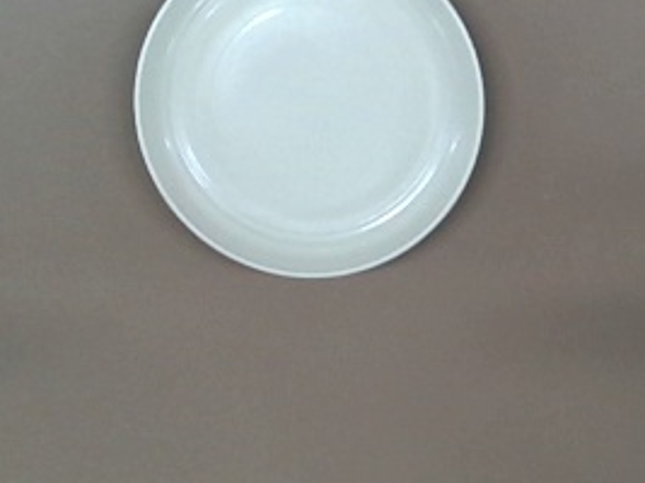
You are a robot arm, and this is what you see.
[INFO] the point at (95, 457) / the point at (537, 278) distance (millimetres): 312
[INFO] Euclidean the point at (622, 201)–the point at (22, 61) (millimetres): 369
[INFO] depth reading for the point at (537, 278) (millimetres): 573
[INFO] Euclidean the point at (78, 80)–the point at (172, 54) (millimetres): 65
